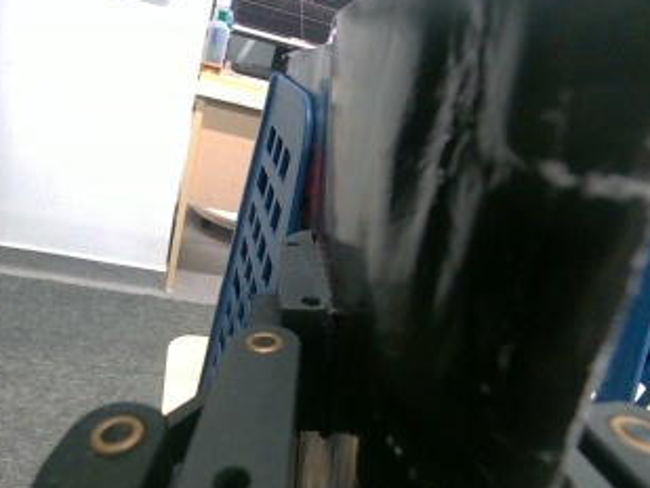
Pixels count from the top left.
For this image, determine the depth of point (47, 116). Reply in plain English.
Looks like 1.22 meters.
Range to point (207, 93)? Reply in plain English.
About 1.30 meters from the camera.
Which has the larger distance to the camera, point (234, 303) or point (49, 343)? Reply in plain English.
Point (49, 343) is further.
2 meters — is point (72, 26) closer than that to the camera?
Yes
Let me check the distance from point (49, 343) to point (9, 297). Reply in plain English.
Around 0.25 meters.
